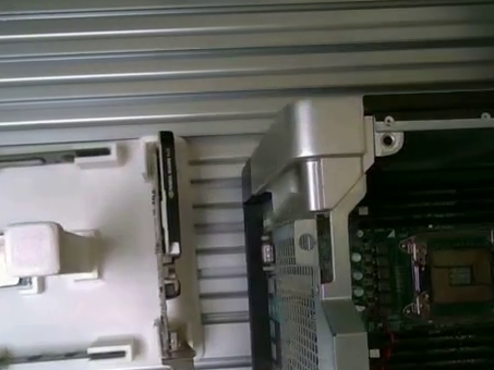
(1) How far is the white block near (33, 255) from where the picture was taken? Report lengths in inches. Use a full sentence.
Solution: The distance from the camera to the white block near (33, 255) is 8.9 in.
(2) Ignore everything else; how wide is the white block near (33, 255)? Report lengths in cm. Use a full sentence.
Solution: The breadth of the white block near (33, 255) is about 2.9 cm.
